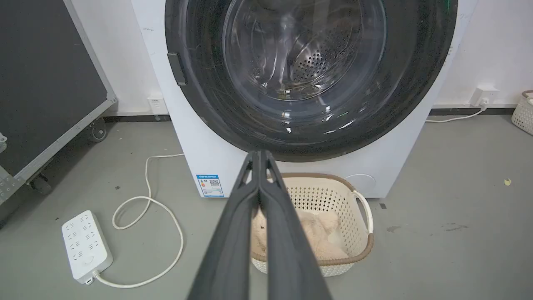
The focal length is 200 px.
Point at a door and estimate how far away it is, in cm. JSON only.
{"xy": [200, 83], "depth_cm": 40.6}
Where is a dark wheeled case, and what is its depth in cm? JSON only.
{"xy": [45, 83], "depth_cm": 74.2}
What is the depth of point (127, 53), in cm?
94.9
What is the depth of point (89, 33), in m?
0.896
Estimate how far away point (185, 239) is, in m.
0.608
